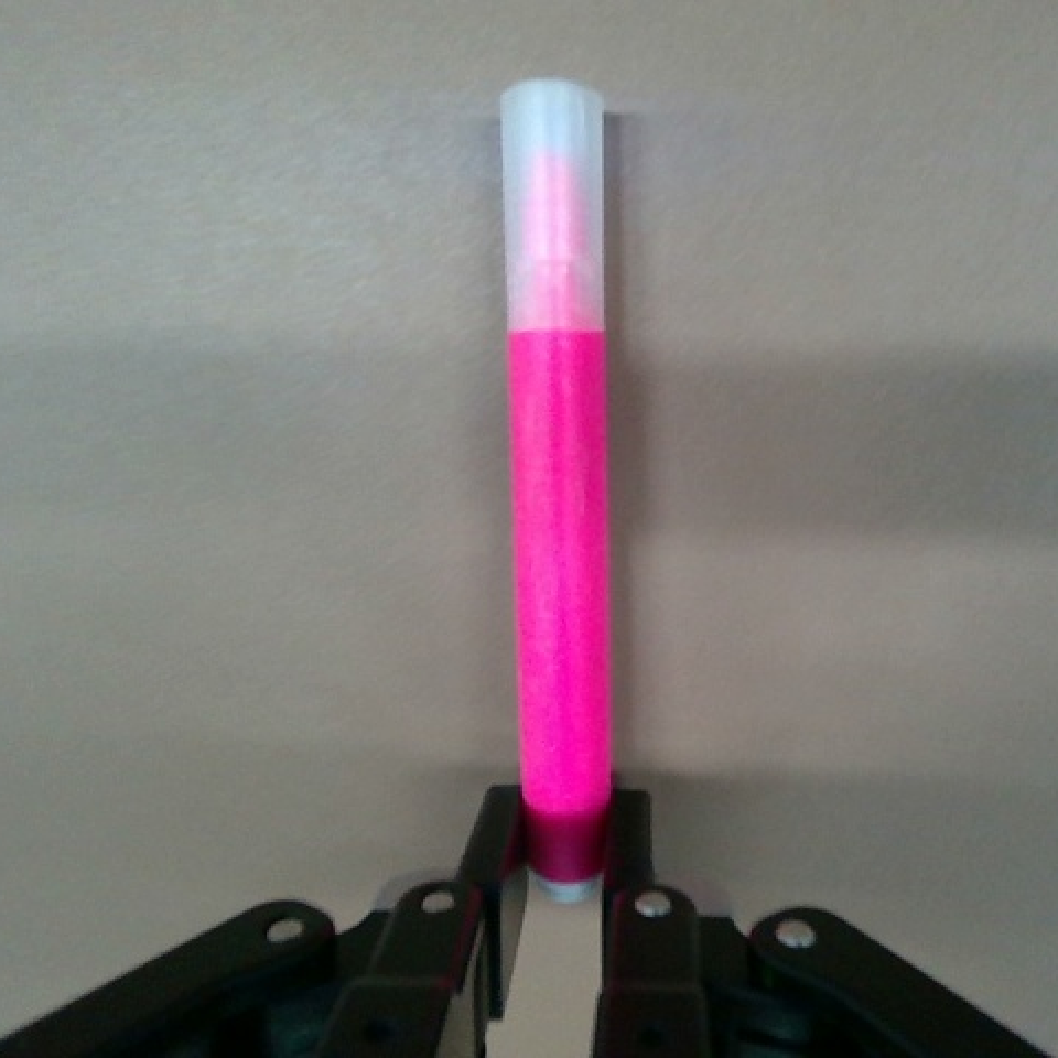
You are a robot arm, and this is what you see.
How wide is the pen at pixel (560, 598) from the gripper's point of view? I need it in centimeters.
1.5cm.
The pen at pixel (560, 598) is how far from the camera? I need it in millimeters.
135mm.
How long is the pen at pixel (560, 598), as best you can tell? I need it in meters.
0.129m.
